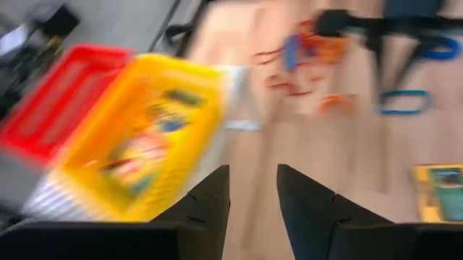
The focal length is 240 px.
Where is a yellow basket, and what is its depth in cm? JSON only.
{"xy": [158, 76], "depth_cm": 24.3}
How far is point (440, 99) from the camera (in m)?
0.332
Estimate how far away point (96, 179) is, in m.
0.218
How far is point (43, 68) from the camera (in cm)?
242.3
